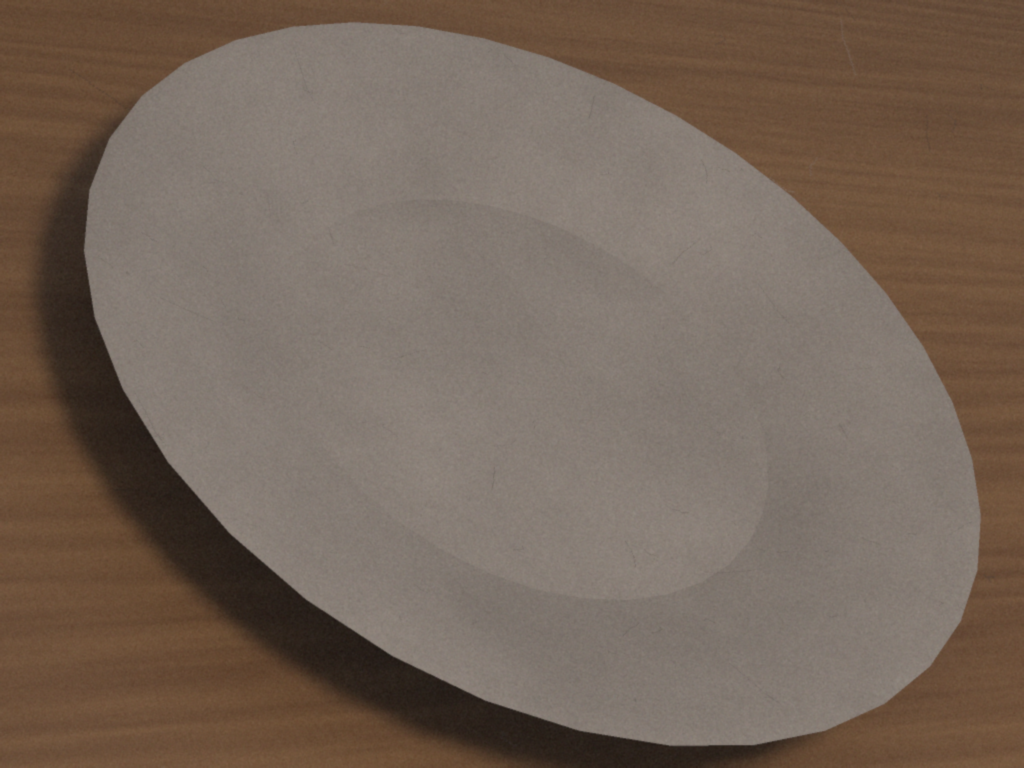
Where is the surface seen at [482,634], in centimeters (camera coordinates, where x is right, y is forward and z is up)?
(-0.5, 31.6, -4.1)

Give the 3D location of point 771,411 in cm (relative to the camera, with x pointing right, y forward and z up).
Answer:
(5.4, 40.1, -0.6)

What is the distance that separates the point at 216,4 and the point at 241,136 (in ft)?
0.207

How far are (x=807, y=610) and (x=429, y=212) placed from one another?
0.380 feet

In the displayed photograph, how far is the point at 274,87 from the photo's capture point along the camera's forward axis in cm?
39.2

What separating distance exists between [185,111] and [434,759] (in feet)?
0.452

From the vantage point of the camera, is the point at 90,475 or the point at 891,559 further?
the point at 891,559

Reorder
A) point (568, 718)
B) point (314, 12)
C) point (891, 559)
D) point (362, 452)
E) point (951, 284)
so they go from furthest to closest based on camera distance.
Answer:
point (951, 284)
point (314, 12)
point (891, 559)
point (362, 452)
point (568, 718)

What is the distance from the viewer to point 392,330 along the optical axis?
0.373 metres

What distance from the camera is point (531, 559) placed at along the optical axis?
13.61 inches

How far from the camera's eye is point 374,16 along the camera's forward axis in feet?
1.484

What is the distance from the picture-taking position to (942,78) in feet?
1.793

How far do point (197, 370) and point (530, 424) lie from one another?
70 mm

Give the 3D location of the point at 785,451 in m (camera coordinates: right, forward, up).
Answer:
(0.056, 0.393, -0.014)

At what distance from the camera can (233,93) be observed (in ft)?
1.259

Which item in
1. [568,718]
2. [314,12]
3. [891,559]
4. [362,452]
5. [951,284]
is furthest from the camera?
[951,284]

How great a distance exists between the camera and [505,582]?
1.110ft

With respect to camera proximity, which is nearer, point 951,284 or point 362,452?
point 362,452

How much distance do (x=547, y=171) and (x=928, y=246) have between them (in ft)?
0.374

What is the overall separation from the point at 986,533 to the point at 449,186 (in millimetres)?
136

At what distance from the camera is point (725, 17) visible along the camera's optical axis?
0.520 m

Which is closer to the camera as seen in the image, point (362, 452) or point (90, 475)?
point (90, 475)

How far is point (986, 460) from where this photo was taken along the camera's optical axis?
1.407 ft
